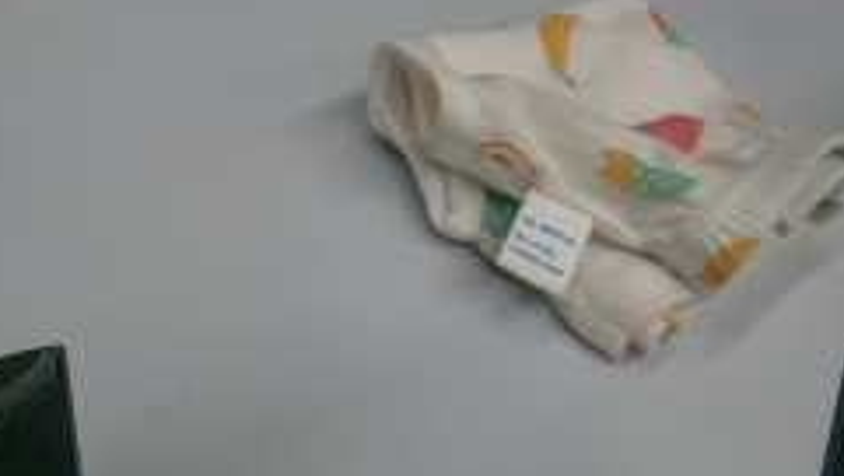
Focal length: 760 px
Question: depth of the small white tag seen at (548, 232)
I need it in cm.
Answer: 21.0

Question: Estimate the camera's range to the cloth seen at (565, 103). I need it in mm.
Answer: 231

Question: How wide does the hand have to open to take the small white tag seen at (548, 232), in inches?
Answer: 0.8

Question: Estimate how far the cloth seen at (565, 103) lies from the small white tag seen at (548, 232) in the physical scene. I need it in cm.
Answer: 4.8

